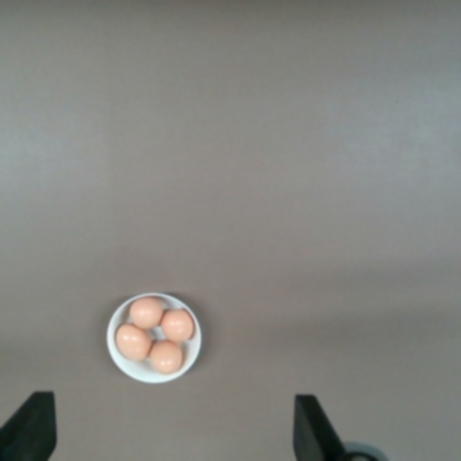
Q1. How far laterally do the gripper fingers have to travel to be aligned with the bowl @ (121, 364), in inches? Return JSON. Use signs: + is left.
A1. {"left_in": 3.7}

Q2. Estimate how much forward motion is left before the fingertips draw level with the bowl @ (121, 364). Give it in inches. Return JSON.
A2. {"estimate_in": 13.8}

